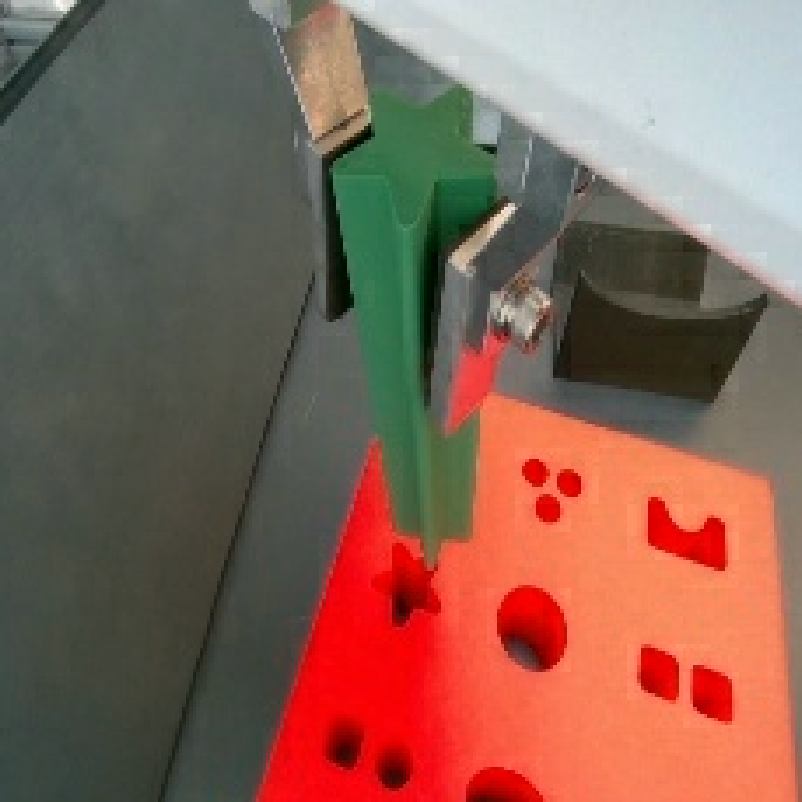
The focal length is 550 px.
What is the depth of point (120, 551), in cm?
30.5
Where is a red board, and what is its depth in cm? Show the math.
Pixel: (597, 674)
Endpoints: (309, 647), (782, 647)
Size in pixels = 782 - 309 = 473 px
True size ~ 23.9 cm
Distance = focal length * true size / size in pixels = 550 * 23.9 / 473 = 27.8 cm
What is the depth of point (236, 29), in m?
0.47
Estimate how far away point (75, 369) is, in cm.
30.8
